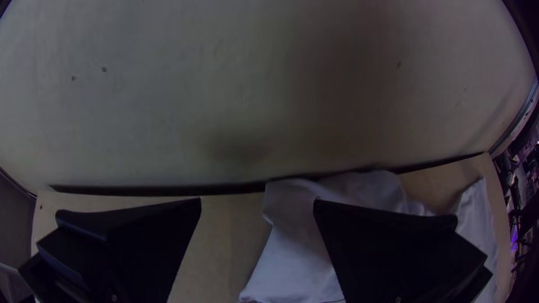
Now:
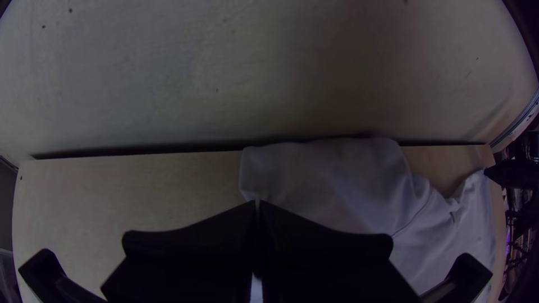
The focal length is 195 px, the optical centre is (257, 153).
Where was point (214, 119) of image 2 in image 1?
[236, 167]
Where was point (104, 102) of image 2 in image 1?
[137, 152]
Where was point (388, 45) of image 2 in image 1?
[382, 98]
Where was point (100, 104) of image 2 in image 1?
[132, 153]
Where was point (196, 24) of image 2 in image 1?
[226, 98]
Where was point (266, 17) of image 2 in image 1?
[283, 92]
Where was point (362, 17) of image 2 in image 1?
[360, 82]
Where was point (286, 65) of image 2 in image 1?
[297, 125]
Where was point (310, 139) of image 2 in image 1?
[316, 177]
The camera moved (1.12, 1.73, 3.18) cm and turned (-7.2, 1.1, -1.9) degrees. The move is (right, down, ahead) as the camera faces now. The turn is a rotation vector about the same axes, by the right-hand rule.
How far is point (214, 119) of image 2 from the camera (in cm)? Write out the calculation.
Match in image 1: (236, 167)
Lens distortion: small
Without the rotation = (236, 167) rotated by (7.2, -1.1, 1.9) degrees = (232, 142)
Parallax in y = 142 - 119 = 23 px
Pixels from centre = 142 - 153 = -11 px
Depth = (focal length * move down - pixels from centre * move ahead) / parallax = (195 * 1.73 - (-11) * 3.18) / 23 = (337.35 - (-34.98)) / 23 = 372.33 / 23 = 16.2 cm
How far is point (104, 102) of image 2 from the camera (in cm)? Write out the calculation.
Match in image 1: (137, 152)
Lens distortion: too large to triangulate
Depth by eye ~ 11.3 cm
